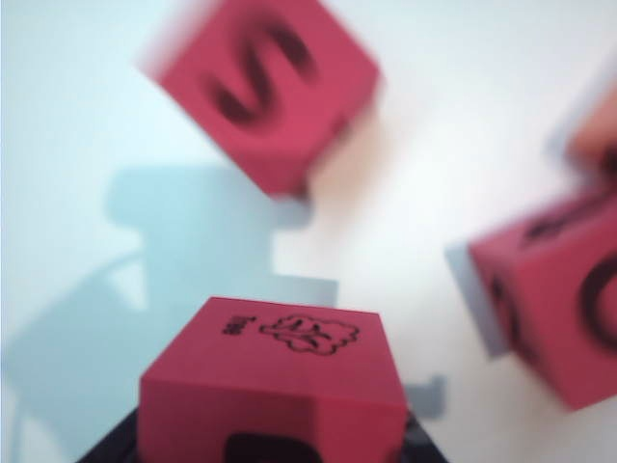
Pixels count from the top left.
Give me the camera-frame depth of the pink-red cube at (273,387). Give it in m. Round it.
0.08
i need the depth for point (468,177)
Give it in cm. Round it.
17
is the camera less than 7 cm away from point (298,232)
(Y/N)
N.
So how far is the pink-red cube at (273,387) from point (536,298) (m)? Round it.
0.09
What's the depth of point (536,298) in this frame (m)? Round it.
0.13
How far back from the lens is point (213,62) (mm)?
123
